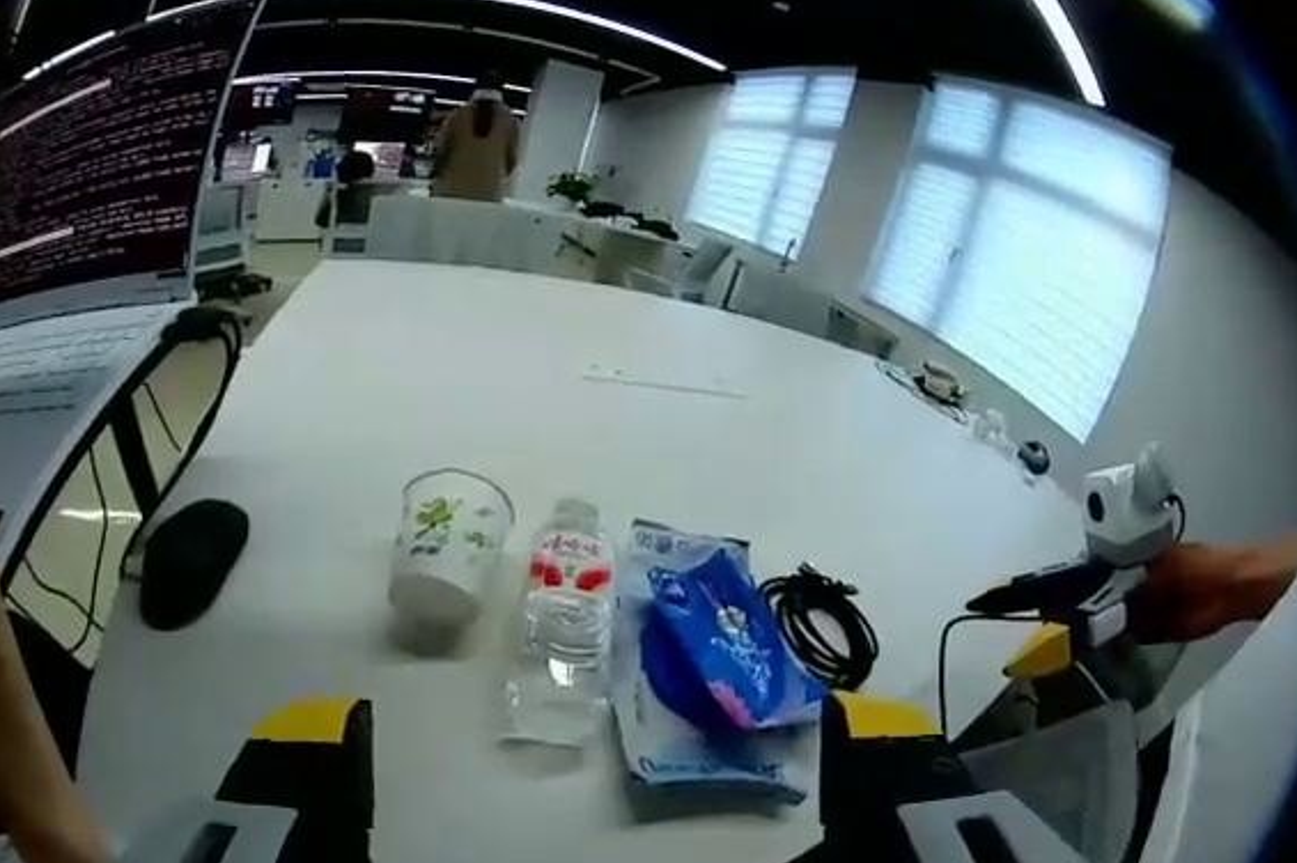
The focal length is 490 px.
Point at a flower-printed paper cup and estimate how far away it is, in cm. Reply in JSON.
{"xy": [451, 547], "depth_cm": 24.9}
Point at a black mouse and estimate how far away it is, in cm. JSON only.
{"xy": [193, 561], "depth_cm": 21.7}
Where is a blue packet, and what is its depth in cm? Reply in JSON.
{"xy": [708, 655], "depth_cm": 26.7}
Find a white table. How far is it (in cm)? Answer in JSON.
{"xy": [538, 382], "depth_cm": 57.7}
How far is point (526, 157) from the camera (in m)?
4.963
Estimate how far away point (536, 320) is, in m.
0.781
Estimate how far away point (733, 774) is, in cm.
21.4
